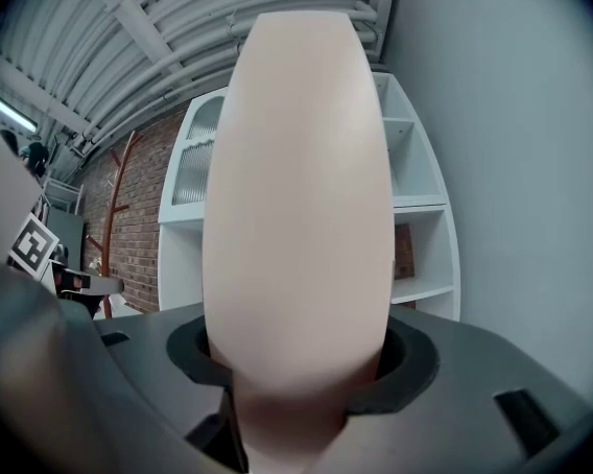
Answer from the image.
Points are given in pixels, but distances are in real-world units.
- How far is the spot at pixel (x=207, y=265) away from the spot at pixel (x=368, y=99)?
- ~11.3 centimetres
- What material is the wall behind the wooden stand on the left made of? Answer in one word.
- Brick
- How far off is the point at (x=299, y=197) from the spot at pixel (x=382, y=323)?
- ~6.6 centimetres
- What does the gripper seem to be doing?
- Holding a smooth, pale object
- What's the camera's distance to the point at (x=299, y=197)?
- ~6.3 centimetres
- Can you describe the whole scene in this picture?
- A large, smooth, pale pinkish object fills the middle of the view, between the dark grey parts of a gripper. Behind it is a white shelving unit with open shelves and a ribbed glass panel, next to a plain pale wall on the right. On the left are a brick wall and a wooden coat stand, under a ceiling with beams and pipes.
